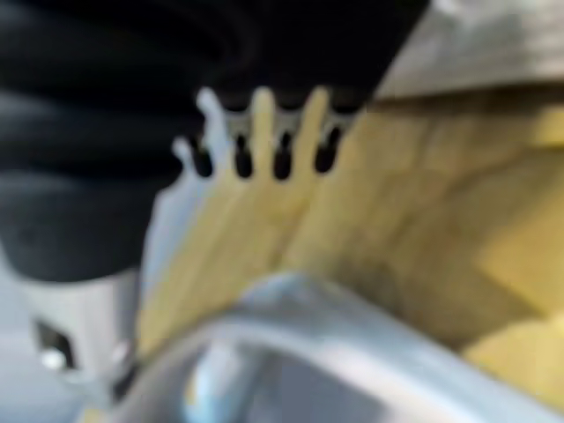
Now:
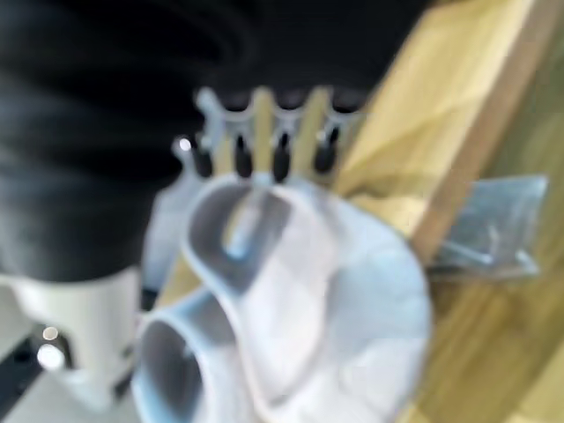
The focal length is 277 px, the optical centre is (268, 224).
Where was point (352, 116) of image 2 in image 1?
on the gripper
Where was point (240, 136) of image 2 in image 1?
on the gripper
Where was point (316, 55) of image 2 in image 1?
on the gripper
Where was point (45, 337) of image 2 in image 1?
moved
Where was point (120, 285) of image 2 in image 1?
on the gripper
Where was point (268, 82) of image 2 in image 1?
on the gripper
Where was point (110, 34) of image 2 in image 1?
on the gripper
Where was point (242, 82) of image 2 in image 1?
on the gripper
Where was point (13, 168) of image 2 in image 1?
on the gripper
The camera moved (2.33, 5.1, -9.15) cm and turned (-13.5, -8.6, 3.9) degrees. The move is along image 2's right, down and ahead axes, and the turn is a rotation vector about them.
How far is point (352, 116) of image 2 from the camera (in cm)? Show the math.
Match in image 1: it moves with the camera, so can't triangulate
Depth by eye ≈ 9.4 cm
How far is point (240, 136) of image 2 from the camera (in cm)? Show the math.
Match in image 1: it moves with the camera, so can't triangulate
Depth by eye ≈ 11.1 cm
